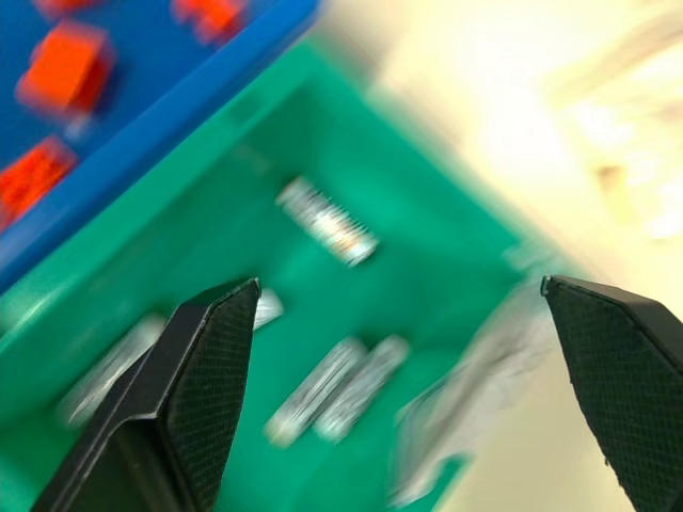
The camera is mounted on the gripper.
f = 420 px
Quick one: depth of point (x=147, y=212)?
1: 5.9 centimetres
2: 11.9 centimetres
2: 11.9 centimetres

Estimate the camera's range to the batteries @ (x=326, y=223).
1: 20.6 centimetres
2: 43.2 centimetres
1: 20.6 centimetres

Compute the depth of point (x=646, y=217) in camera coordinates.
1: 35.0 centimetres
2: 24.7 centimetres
2: 24.7 centimetres

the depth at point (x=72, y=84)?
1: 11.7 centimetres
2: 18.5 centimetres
2: 18.5 centimetres

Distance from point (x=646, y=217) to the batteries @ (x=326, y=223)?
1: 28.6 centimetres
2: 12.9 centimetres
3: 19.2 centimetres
3: 19.2 centimetres

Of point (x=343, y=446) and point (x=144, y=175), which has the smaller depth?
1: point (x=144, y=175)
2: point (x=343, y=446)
1: point (x=144, y=175)

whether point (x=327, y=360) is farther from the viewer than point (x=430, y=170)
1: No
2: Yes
2: Yes

